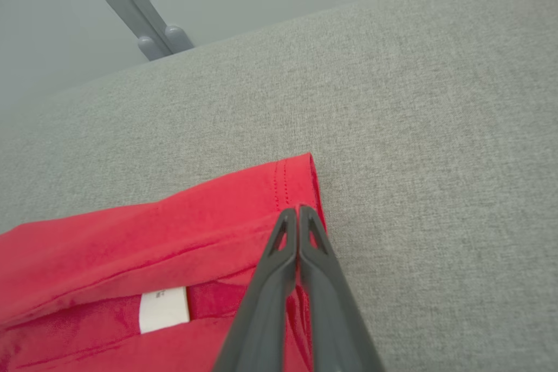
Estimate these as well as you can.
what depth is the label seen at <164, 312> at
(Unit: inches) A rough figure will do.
Roughly 5 in from the viewpoint.
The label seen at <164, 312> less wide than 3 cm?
Yes
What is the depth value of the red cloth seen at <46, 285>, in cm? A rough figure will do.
It's about 14 cm away.
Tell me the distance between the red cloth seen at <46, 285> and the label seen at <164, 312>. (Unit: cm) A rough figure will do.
I'd say 7 cm.
